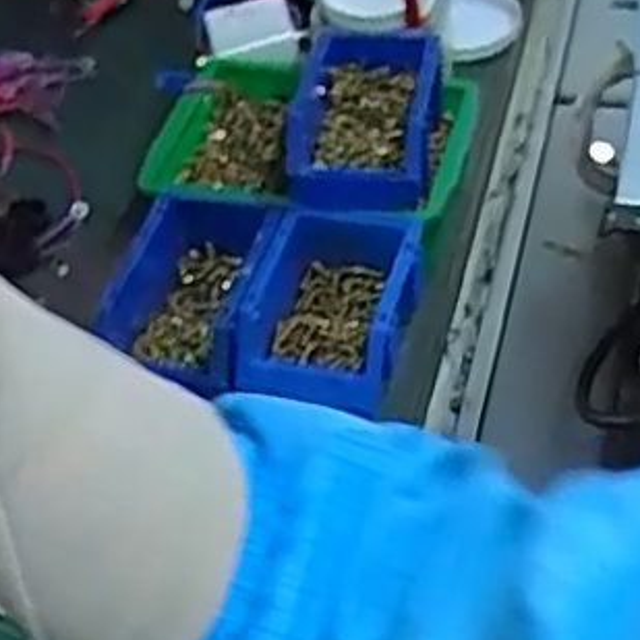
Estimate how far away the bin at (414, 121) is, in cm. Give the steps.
Endpoints: (362, 33), (362, 212)
True size: about 14.2 cm
Size in the image = 212 - 33 = 179 px
Focal length: about 1200 px
Distance = focal length * true size / size in the image = 1200 * 14.2 / 179 = 95.2 cm
